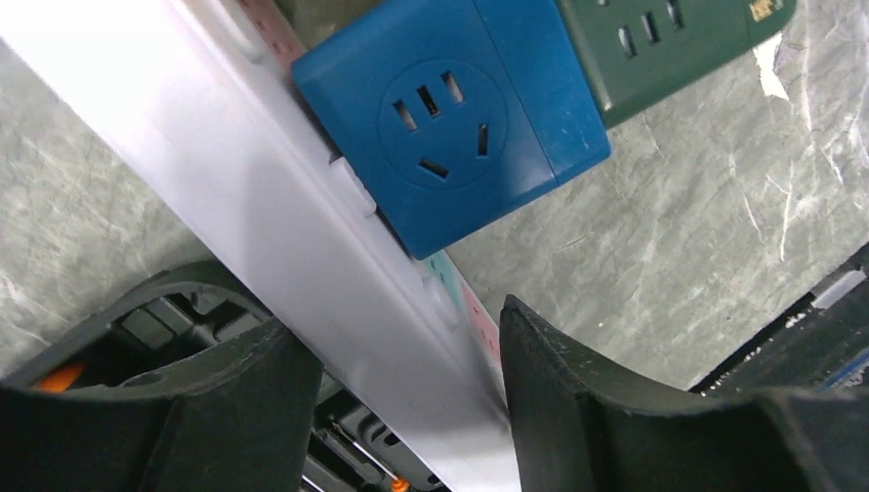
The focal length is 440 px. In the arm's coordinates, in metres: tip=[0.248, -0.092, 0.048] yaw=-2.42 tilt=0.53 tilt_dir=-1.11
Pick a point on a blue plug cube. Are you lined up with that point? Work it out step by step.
Blue plug cube: pixel (445, 86)
Where the gripper would land: (415, 300)
Offset right in the image: about 0.005 m
Offset up in the image: about 0.069 m
Image right, in the arm's axes = (cos(yaw), sin(yaw)) = (cos(-2.42), sin(-2.42)) = (-0.751, -0.661)
Image up, in the arm's axes = (-sin(yaw), cos(yaw)) = (0.661, -0.751)
Move = offset right * image right + offset up * image up = 0.005 * (-0.751, -0.661) + 0.069 * (0.661, -0.751) = (0.042, -0.055) m
Goal = tip + move = (0.248, -0.092) + (0.042, -0.055) = (0.290, -0.147) m
Distance to move = sqrt(0.042^2 + (-0.055)^2) = 0.069 m
Lined up (within 0.02 m)? 0.069 >= 0.02, so no
